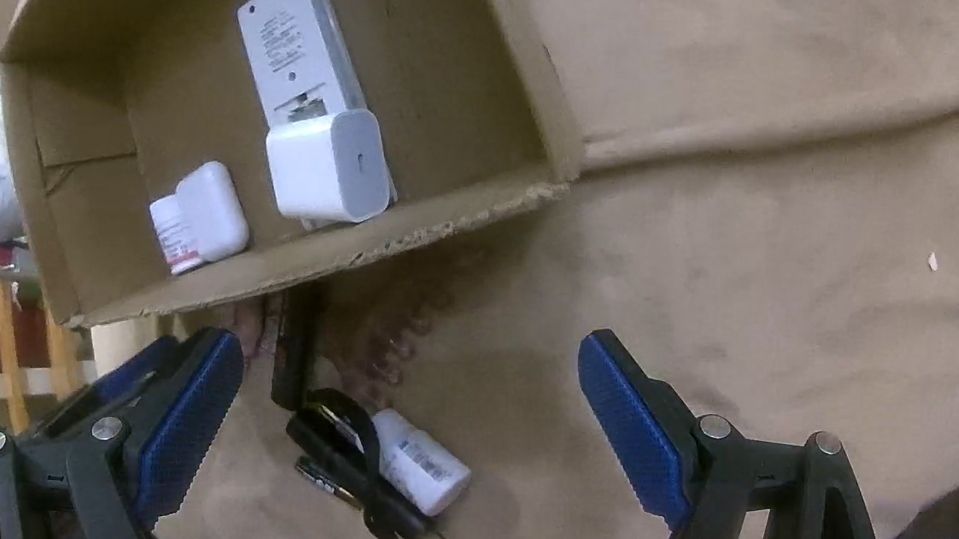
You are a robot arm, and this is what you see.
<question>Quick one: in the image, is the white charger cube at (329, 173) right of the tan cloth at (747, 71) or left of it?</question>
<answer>left</answer>
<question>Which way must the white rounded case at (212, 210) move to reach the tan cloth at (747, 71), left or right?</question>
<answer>right</answer>
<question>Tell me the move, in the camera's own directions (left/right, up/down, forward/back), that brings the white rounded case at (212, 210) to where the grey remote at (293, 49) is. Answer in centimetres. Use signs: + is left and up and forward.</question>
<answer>-5.8, 7.4, -4.4</answer>
